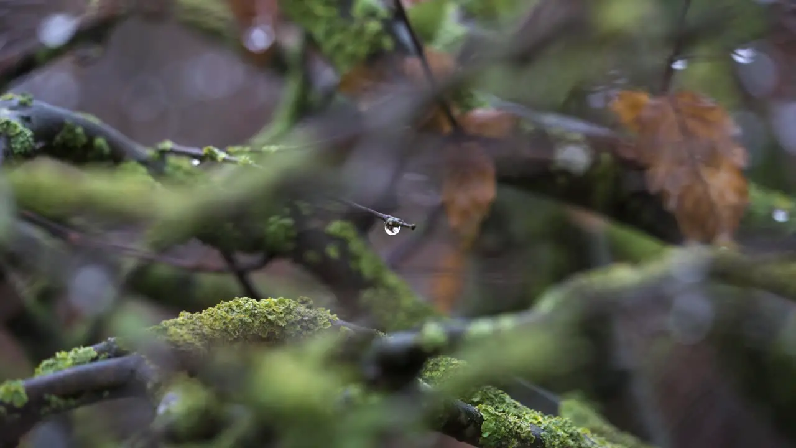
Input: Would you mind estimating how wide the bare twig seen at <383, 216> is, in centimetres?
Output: I'd estimate 0.2 centimetres.
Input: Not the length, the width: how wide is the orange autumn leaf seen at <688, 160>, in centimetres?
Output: 3.7 centimetres wide.
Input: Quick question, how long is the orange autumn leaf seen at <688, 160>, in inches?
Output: I'd guess 2.4 inches.
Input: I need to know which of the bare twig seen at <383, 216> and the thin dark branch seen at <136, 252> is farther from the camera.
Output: The thin dark branch, I'd say.
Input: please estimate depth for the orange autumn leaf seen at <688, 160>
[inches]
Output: About 15.9 inches from the camera.
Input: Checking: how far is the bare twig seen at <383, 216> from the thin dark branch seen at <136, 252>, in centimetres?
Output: It comes to 14.6 centimetres.
